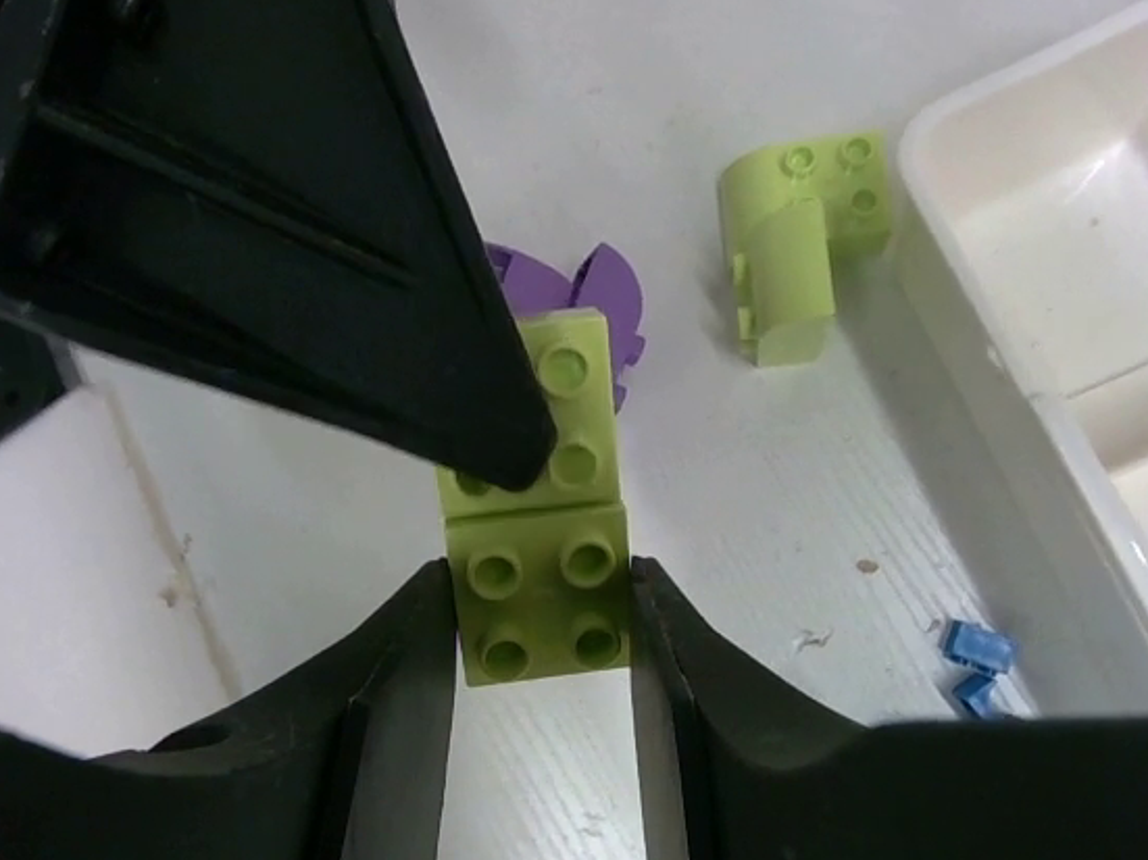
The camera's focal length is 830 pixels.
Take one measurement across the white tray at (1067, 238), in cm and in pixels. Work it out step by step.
Real span ≈ 16.6 cm
Opposite edges: (1067, 42), (1067, 684)
Span in the image = 684 - 42 = 642 px
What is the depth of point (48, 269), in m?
0.103
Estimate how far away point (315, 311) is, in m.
0.114
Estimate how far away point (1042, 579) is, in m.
0.232
